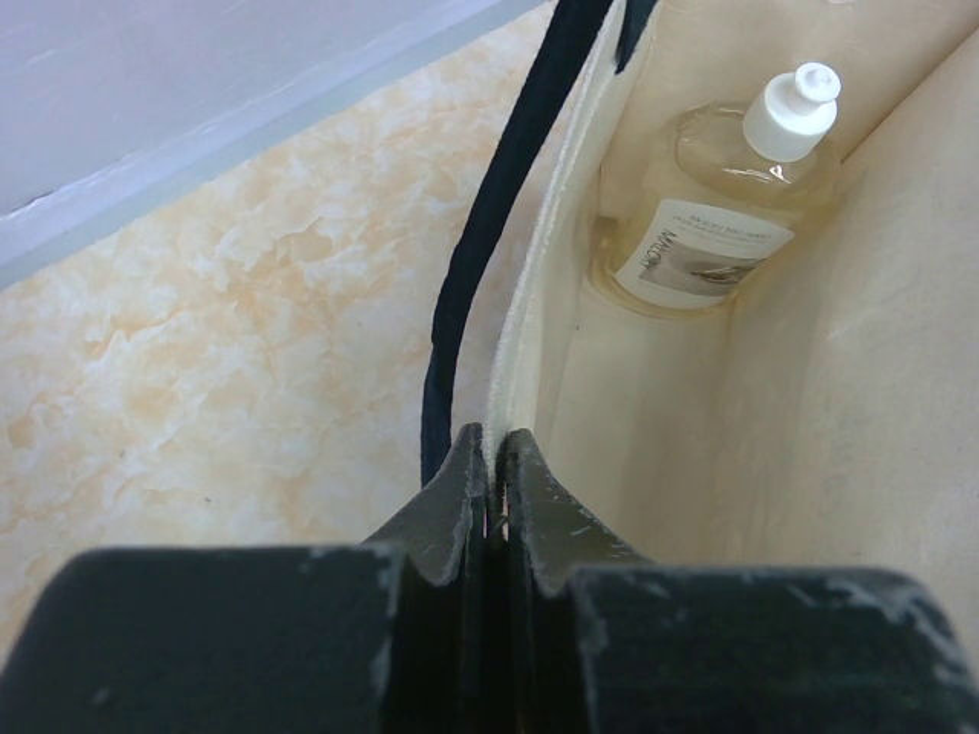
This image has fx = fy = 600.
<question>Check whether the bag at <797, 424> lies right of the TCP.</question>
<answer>Yes.</answer>
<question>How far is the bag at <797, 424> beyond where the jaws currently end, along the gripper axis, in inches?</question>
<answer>In the gripper's forward direction, the gap from the tips to the bag at <797, 424> measures 3.2 in.</answer>
